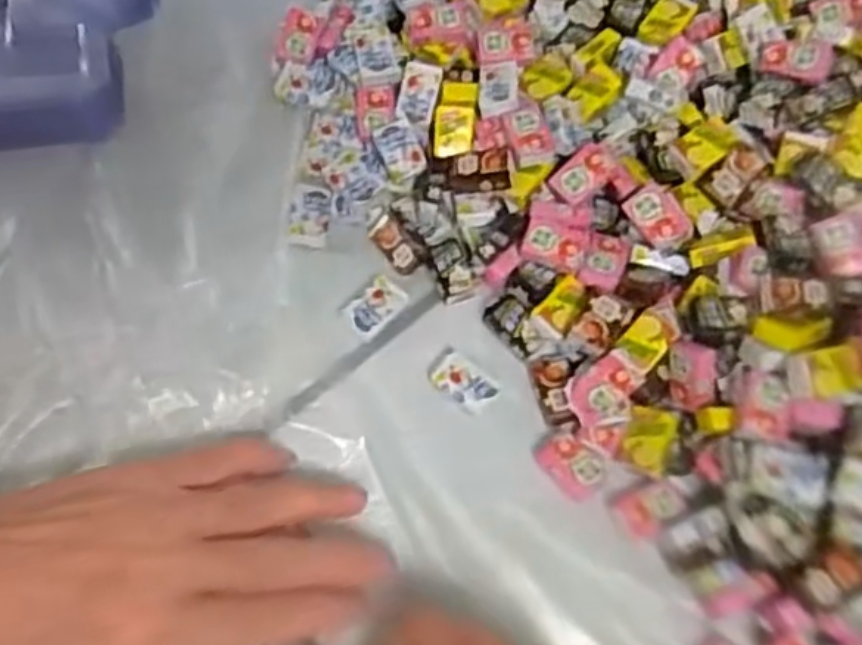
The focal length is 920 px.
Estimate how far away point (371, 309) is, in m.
0.386
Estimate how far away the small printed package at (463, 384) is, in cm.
37.5
